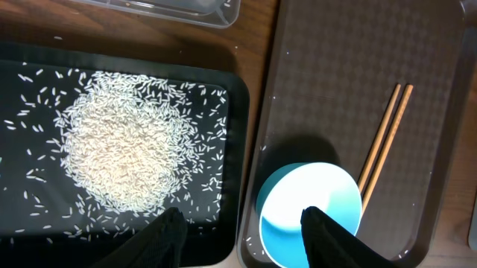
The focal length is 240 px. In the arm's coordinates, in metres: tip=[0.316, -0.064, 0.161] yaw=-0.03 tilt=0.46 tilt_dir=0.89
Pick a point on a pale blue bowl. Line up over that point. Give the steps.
Pale blue bowl: pixel (314, 184)
Where the gripper would land: (193, 151)
Gap right in the picture: about 0.141 m
Gap up in the picture: about -0.044 m
Picture right, in the arm's axes = (cos(yaw), sin(yaw)) = (cos(-0.03), sin(-0.03)) = (1.000, -0.030)
Picture up, in the arm's axes = (-sin(yaw), cos(yaw)) = (0.030, 1.000)
Move = gap right * picture right + gap up * picture up = 0.141 * (1.000, -0.030) + (-0.044) * (0.030, 1.000) = (0.140, -0.048) m
Target = tip + move = (0.316, -0.064) + (0.140, -0.048) = (0.456, -0.112) m
Distance to move = sqrt(0.140^2 + (-0.048)^2) = 0.148 m
Already lined up (within 0.02 m)? 0.148 >= 0.02, so no
